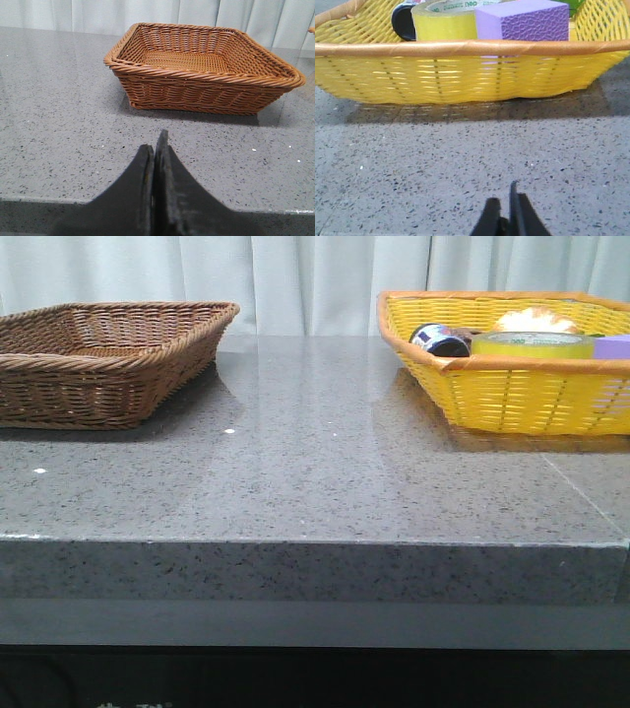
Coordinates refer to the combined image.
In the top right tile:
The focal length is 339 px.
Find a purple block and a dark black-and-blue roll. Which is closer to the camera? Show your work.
Purple block: pixel (523, 19), depth ~ 26.0 cm
Dark black-and-blue roll: pixel (403, 23), depth ~ 40.5 cm
Comparison: 26.0 < 40.5
Answer: purple block
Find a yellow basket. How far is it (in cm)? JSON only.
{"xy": [456, 76], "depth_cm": 26.2}
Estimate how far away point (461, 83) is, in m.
0.27
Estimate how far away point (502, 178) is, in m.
0.21
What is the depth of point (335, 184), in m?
0.22
